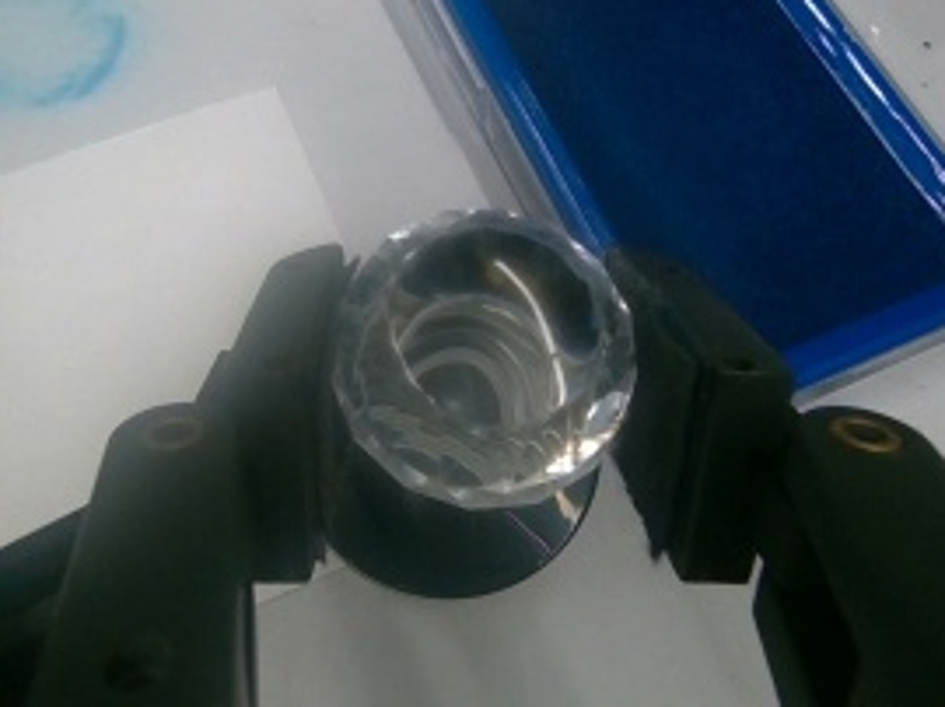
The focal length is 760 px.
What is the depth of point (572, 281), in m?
0.09
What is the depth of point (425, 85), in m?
0.18
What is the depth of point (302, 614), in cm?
13.6
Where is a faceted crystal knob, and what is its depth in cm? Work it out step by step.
Pixel: (481, 327)
Edges: (337, 360), (631, 360)
Span in pixels = 631 - 337 = 294 px
Actual span ~ 3.2 cm
Distance from the camera = focal length * actual span / span in pixels = 760 * 3.2 / 294 = 8.3 cm
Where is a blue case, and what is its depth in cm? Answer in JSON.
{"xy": [698, 120], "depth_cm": 16.4}
